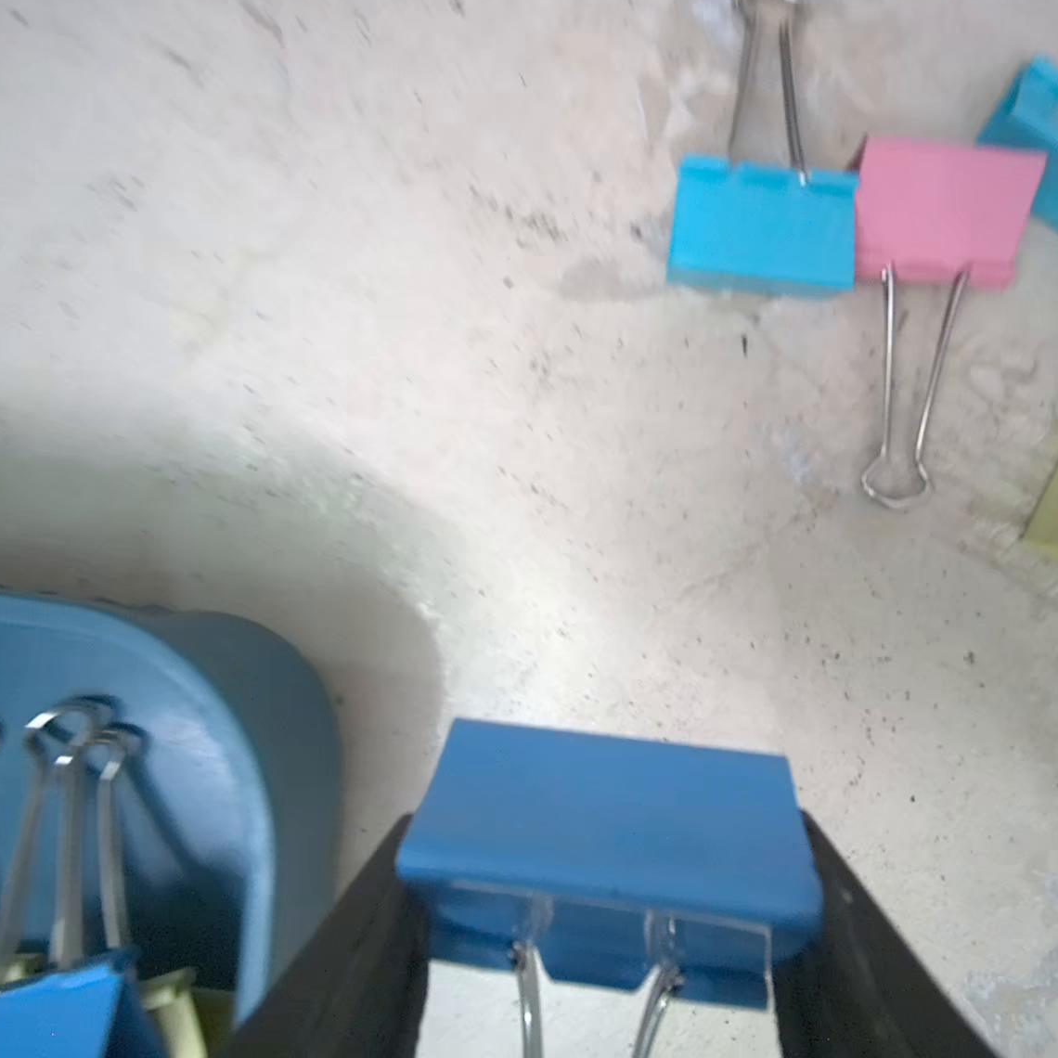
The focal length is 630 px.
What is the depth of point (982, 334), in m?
0.199
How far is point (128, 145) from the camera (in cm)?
20.0
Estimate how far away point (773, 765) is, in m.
0.088
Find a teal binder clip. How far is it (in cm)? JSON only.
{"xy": [766, 225], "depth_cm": 17.7}
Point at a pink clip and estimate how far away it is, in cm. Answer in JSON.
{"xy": [945, 201], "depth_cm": 18.0}
